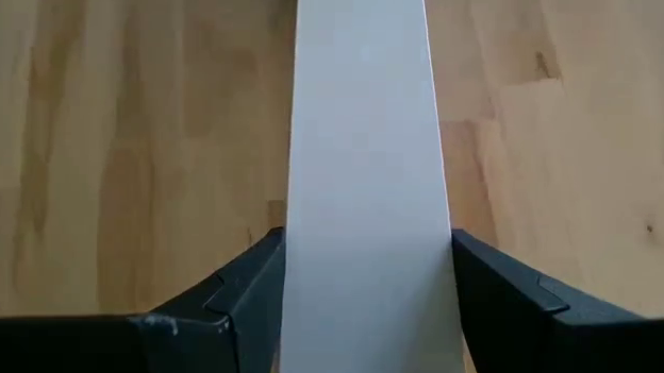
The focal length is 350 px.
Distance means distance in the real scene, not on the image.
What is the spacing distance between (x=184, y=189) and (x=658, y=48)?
277 millimetres

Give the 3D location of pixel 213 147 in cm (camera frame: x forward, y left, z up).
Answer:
(18.5, 6.3, 2.1)

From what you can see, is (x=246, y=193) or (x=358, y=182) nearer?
(x=358, y=182)

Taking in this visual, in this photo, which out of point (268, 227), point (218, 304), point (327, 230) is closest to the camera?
point (218, 304)

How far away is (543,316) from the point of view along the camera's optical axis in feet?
0.196

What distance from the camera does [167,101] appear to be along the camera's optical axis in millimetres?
190

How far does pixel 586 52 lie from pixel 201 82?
0.723 ft

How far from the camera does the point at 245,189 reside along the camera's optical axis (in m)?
0.179

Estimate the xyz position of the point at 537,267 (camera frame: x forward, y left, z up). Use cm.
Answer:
(17.0, -10.3, -4.0)

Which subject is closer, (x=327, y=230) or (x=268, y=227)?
(x=327, y=230)

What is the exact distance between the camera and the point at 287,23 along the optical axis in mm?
200

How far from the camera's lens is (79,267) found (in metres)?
0.172

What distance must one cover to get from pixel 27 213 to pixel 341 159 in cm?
17.8

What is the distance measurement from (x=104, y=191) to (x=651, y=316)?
28.2cm

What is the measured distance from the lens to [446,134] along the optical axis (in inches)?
7.28

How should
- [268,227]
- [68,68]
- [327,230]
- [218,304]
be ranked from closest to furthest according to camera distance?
[218,304]
[327,230]
[268,227]
[68,68]

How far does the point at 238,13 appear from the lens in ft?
0.661

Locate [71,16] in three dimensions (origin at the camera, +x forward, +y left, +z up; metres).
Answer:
(0.202, 0.153, 0.100)

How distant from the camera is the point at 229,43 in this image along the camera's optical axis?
7.78 inches

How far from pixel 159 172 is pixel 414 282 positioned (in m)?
0.149

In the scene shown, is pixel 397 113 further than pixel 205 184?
No

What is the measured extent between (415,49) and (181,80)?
13.4cm

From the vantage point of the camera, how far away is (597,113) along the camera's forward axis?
187 millimetres
